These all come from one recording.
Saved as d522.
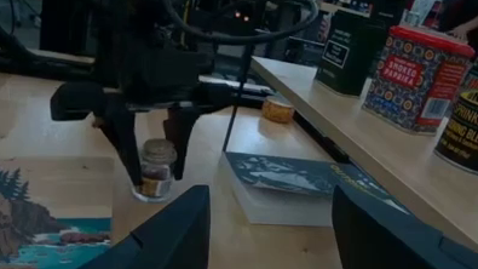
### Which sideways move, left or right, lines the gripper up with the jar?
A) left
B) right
A) left

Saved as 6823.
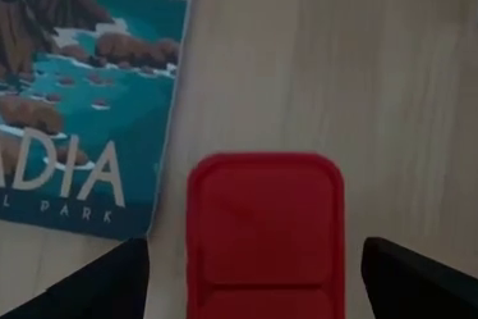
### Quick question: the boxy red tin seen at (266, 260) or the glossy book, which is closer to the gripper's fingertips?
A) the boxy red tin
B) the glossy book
A) the boxy red tin

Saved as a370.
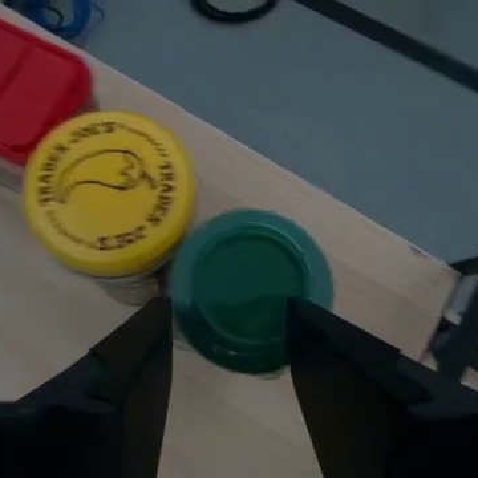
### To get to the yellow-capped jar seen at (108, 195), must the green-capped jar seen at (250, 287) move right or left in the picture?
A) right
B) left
B) left

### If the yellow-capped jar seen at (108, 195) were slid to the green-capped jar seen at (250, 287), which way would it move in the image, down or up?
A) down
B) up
A) down

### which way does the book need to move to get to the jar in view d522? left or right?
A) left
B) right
A) left

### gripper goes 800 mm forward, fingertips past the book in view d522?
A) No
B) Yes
B) Yes

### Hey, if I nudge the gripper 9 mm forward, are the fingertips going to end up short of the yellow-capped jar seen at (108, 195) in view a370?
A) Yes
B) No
A) Yes

